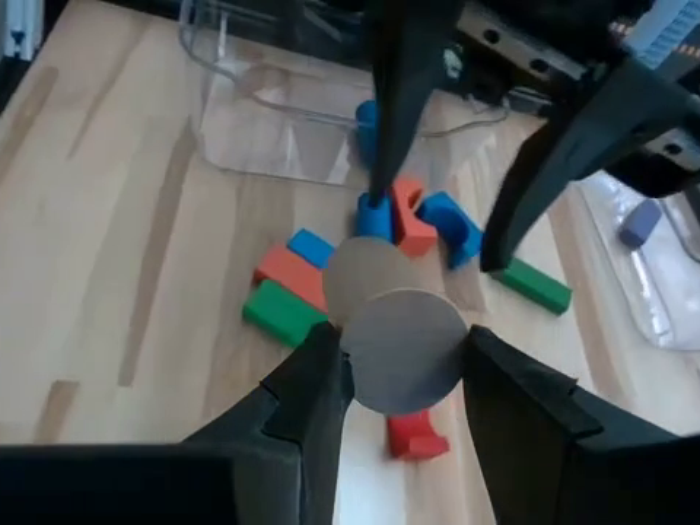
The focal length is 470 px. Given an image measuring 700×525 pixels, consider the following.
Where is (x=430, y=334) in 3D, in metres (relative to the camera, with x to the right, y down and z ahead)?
(0.017, 0.015, 0.100)

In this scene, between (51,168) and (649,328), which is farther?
(649,328)

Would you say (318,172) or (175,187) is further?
(318,172)

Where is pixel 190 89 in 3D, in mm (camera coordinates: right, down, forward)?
(-148, -161, 441)

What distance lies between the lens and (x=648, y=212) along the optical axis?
20.58 inches

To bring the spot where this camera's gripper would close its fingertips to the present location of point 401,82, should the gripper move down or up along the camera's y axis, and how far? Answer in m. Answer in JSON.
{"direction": "up", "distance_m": 0.075}

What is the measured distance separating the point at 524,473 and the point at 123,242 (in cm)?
33.3

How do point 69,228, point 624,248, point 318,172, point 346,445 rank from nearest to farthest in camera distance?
point 346,445 < point 69,228 < point 318,172 < point 624,248

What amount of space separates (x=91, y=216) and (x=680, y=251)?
1.941 ft

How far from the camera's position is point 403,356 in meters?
0.101

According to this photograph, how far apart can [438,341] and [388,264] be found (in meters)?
0.025

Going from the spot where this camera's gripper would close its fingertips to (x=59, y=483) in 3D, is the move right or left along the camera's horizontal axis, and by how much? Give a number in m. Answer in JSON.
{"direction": "left", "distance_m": 0.035}

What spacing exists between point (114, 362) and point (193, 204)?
136 mm

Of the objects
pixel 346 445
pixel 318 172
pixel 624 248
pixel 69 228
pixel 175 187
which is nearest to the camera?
pixel 346 445

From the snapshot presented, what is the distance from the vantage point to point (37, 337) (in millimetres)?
291

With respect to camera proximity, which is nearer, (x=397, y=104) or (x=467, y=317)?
(x=397, y=104)

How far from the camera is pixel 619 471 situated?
0.154ft

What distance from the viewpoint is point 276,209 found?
39.6 cm

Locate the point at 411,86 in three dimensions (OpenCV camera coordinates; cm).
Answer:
(1.9, -5.5, 14.7)

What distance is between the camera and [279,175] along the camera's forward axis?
415mm

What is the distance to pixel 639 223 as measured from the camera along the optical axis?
0.505 m

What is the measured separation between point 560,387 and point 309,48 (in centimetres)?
51.5

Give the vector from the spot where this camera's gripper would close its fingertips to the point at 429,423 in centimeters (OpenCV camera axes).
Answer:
(4.2, 9.2, 21.3)

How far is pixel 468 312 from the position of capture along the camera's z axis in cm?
39.5

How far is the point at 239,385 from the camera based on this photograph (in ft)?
1.019

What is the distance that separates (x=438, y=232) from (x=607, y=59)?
0.271m

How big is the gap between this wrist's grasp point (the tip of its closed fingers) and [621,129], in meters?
0.106
